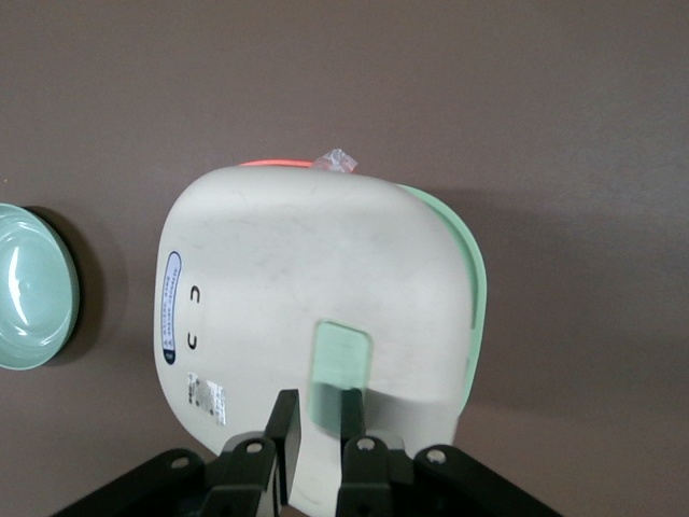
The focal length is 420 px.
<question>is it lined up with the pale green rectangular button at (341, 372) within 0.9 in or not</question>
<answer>Yep.</answer>
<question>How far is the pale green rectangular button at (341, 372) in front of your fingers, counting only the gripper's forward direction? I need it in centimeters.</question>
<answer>0.7</answer>
